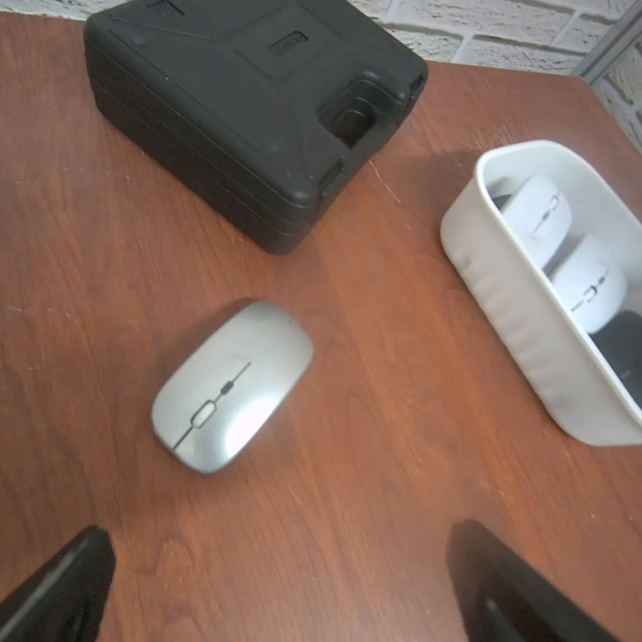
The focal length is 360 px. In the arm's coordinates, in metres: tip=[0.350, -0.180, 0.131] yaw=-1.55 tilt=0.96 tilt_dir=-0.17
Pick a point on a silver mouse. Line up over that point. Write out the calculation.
Silver mouse: at (231, 387)
Going straight down, the gripper lands at: (227, 527)
Offset right in the picture ~ -0.006 m
Offset up in the picture ~ 0.067 m
Picture right, in the arm's axes = (cos(yaw), sin(yaw)) = (cos(-1.55), sin(-1.55)) = (0.021, -1.000)
Picture up, in the arm's axes = (-sin(yaw), cos(yaw)) = (1.000, 0.021)
Move = offset right * picture right + offset up * picture up = -0.006 * (0.021, -1.000) + 0.067 * (1.000, 0.021) = (0.067, 0.007) m
Goal = tip + move = (0.350, -0.180) + (0.067, 0.007) = (0.417, -0.173) m
Distance to move = sqrt(0.067**2 + 0.007**2) = 0.067 m
Lined up already (within 0.02 m)? 0.067 >= 0.02, so no
